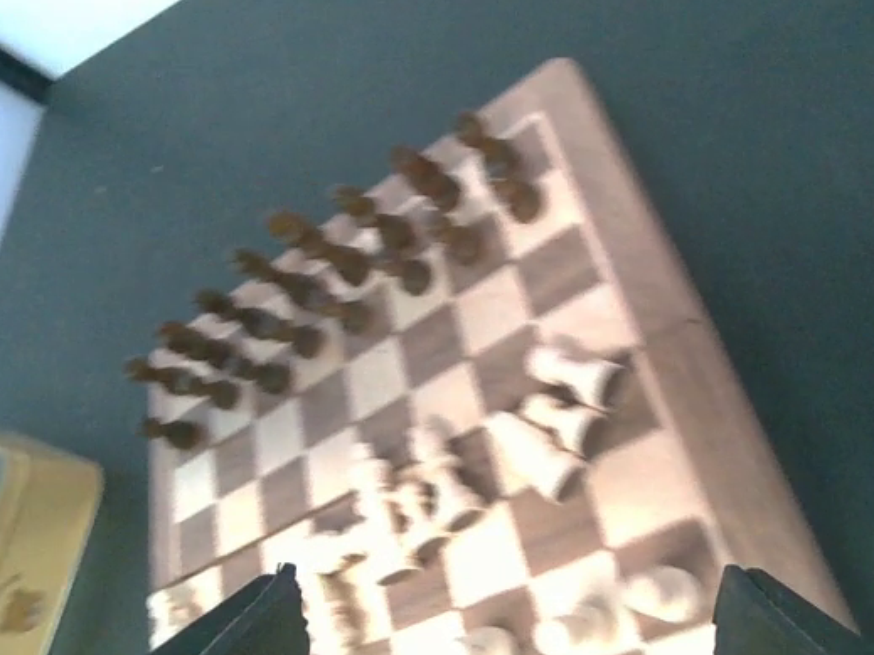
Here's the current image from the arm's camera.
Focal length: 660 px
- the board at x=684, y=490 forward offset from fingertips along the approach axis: 4 in
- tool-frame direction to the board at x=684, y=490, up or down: down
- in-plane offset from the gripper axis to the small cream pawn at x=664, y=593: 2 in right, then 2 in down
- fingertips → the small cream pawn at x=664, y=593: 4 in
